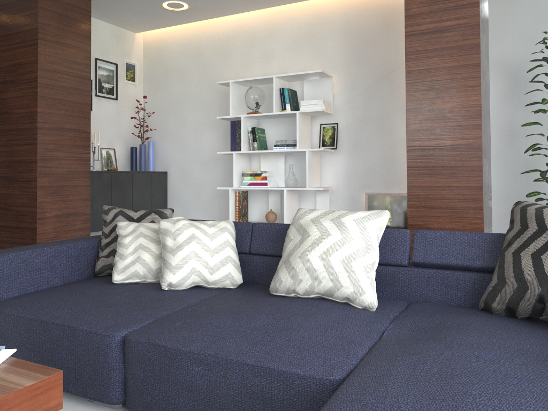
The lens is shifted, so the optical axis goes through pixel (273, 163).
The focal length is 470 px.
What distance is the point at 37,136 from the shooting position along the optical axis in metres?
3.94

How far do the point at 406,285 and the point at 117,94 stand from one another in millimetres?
4172

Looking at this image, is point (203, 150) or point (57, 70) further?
point (203, 150)

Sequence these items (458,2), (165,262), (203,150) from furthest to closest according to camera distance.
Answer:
(203,150), (458,2), (165,262)

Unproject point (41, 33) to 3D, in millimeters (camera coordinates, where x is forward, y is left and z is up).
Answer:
(3985, 1960, 1095)

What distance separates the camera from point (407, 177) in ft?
10.1

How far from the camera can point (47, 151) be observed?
4.01 metres

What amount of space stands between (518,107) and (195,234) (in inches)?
111

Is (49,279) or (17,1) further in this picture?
(17,1)

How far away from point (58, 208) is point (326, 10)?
3079 mm

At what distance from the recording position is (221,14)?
195 inches

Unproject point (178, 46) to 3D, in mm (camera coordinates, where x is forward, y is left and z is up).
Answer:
(5445, 1100, 1342)

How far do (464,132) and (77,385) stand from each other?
2.46 metres

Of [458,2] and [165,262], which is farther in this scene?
[458,2]

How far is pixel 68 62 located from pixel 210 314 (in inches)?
127

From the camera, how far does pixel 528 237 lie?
1792 mm

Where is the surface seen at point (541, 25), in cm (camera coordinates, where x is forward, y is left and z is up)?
(366, -208, 106)

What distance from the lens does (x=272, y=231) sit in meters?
2.45

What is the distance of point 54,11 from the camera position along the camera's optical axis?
4107 millimetres

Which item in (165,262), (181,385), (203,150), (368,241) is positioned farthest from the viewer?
(203,150)

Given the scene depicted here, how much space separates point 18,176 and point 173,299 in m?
2.64

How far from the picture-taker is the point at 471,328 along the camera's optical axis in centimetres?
159

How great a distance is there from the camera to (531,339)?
1.50 metres
